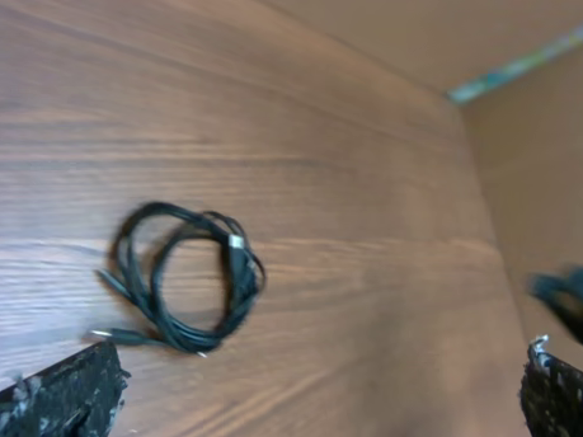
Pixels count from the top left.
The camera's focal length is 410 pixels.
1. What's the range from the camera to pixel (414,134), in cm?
It's roughly 83.6 cm from the lens.
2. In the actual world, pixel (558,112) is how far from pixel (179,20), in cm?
approx 82.6 cm
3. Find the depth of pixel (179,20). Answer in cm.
I'd say 51.0 cm.
